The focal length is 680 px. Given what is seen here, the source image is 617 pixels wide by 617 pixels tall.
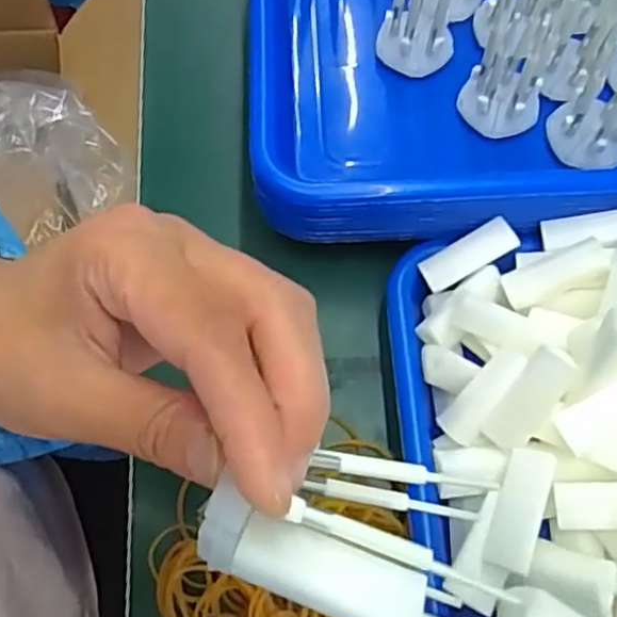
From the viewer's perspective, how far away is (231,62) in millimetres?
888

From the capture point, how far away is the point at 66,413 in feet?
0.586

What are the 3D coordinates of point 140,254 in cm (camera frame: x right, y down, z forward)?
(-4.2, -1.4, 17.1)

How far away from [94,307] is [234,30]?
2.601 feet

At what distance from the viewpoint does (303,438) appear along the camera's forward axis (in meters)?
0.165

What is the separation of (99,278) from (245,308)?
0.123 ft

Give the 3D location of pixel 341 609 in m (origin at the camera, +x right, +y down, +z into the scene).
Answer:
(0.007, 0.068, 0.161)

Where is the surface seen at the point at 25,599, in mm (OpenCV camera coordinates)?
(-123, 125, 303)

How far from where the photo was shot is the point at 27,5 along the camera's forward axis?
64.5cm

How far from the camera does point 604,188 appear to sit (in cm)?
30.2

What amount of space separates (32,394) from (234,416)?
0.061 metres

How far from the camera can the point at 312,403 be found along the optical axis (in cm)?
16.7

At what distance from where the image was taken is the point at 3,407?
18.4 centimetres

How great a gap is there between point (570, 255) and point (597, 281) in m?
0.018

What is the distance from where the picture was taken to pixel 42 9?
0.650 meters

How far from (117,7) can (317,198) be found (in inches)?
18.39

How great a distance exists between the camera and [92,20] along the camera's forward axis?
2.181 ft
